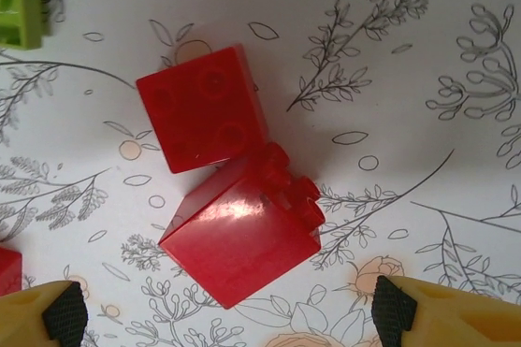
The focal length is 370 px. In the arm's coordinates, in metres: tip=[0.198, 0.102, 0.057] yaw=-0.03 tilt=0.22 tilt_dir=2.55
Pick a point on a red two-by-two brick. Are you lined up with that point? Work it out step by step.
Red two-by-two brick: at (243, 228)
Going straight down, the gripper lands at: (238, 259)
Gap right in the picture ≈ 0.002 m
Gap up in the picture ≈ 0.011 m
Picture right, in the arm's axes = (cos(yaw), sin(yaw)) = (cos(-0.03), sin(-0.03)) = (1.000, -0.030)
Picture up, in the arm's axes = (-sin(yaw), cos(yaw)) = (0.030, 1.000)
Move = gap right * picture right + gap up * picture up = 0.002 * (1.000, -0.030) + 0.011 * (0.030, 1.000) = (0.002, 0.011) m
Target = tip + move = (0.198, 0.102) + (0.002, 0.011) = (0.200, 0.113) m
Distance to move = sqrt(0.002^2 + 0.011^2) = 0.011 m
Lined up (within 0.02 m)? 0.011 < 0.02, so yes
